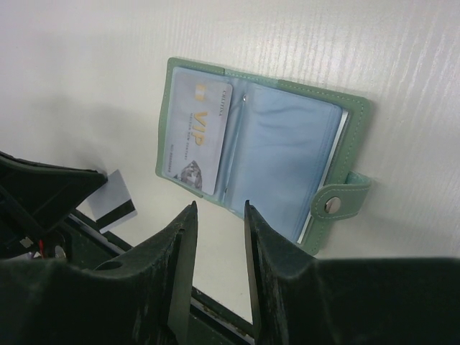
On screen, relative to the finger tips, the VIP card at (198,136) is higher.
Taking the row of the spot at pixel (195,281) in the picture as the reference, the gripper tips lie above it.
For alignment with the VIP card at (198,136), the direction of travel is left.
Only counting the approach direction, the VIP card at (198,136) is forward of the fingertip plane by 0.082m.
